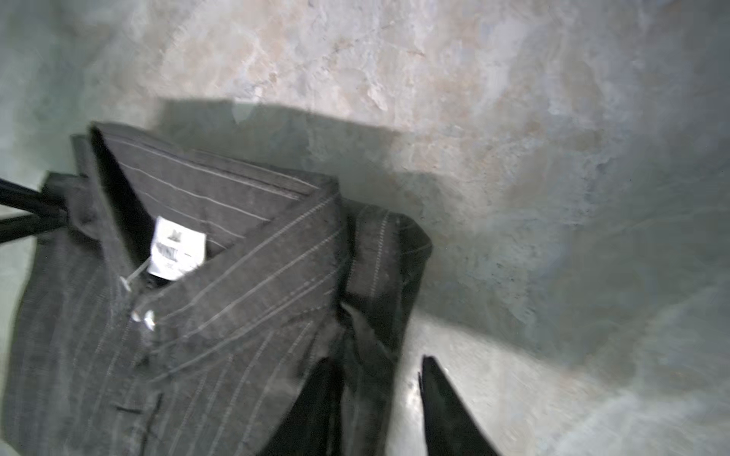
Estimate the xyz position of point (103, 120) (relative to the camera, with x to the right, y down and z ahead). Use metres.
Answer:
(-0.208, -0.075, 0.197)

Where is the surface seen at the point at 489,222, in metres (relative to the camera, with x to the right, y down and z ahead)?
(0.055, -0.001, 0.121)

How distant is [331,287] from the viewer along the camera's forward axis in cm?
11.3

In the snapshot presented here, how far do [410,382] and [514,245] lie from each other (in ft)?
0.27

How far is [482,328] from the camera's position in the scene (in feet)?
0.40

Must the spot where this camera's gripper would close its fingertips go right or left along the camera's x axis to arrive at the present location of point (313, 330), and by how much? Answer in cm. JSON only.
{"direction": "left", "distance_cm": 2.7}

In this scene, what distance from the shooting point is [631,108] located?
10.5cm

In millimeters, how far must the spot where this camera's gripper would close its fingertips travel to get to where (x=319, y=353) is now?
32

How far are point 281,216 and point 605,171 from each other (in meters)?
0.14

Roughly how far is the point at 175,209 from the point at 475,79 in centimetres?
16.3

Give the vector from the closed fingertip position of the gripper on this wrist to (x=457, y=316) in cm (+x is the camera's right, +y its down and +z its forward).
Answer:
(4.2, -0.8, 3.1)

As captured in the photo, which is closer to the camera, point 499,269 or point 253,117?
point 499,269

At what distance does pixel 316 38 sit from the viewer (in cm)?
14.5

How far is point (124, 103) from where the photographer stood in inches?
7.48

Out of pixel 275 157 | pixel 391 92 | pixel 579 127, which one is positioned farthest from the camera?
pixel 275 157

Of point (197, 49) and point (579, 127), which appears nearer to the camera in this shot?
point (579, 127)

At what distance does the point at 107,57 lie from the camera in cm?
19.5

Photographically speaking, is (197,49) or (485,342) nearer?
(485,342)

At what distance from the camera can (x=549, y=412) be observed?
11.5cm

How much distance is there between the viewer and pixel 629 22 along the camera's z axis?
10.5cm

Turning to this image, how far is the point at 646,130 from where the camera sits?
104 millimetres

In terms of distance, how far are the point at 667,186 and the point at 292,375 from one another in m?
0.18

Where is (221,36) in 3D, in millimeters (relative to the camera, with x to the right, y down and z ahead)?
(-97, -112, 163)

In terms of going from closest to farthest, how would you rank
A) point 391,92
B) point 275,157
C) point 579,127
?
point 579,127 → point 391,92 → point 275,157

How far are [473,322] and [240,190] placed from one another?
4.92 inches

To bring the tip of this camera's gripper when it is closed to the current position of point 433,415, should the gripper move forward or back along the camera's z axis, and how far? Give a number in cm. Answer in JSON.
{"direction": "back", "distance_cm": 2.1}

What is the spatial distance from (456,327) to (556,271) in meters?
0.05
